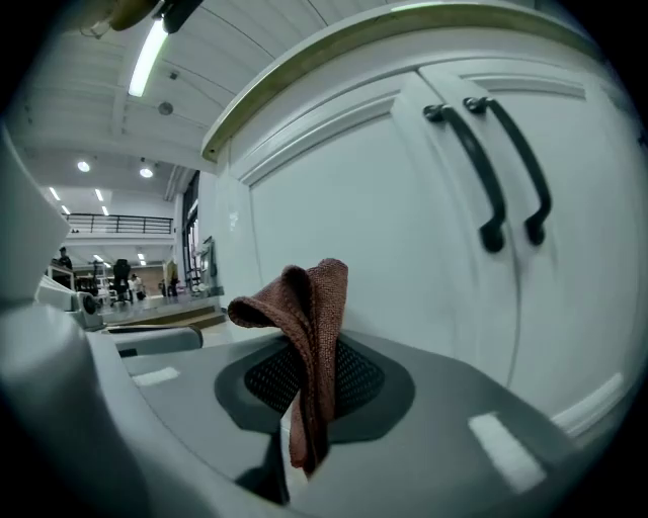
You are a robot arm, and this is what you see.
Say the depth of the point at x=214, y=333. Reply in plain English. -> The depth is 1363 millimetres.
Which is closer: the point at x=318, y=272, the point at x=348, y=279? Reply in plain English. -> The closer one is the point at x=318, y=272.
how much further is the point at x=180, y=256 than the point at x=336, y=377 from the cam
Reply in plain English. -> Depth difference is 4459 millimetres.
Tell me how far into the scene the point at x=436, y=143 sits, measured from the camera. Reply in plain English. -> The point at x=436, y=143 sits about 85 millimetres away.
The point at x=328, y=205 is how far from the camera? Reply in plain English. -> Somewhere near 136 millimetres.
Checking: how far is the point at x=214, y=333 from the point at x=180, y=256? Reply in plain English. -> 5317 millimetres or so.
